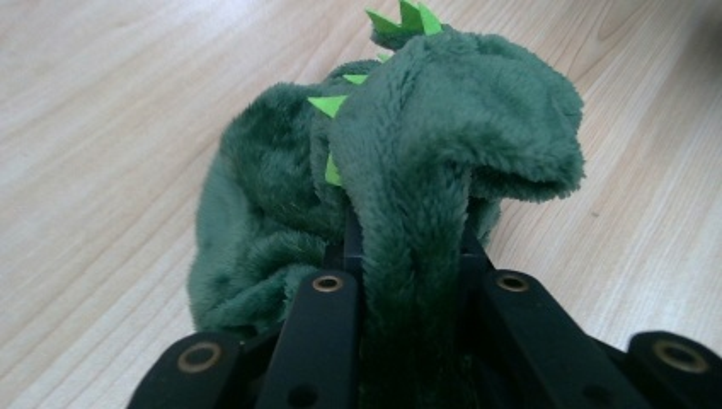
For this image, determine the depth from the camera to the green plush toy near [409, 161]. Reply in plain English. Relative to the camera, the green plush toy near [409, 161] sits at a depth of 2.8 inches.
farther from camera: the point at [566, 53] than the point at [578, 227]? yes
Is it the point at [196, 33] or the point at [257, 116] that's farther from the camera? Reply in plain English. Depth comparison of the point at [196, 33] and the point at [257, 116]: the farther is the point at [196, 33].
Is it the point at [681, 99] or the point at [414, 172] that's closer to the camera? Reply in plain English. When the point at [681, 99] and the point at [414, 172] are compared by distance to the camera, the closer is the point at [414, 172].
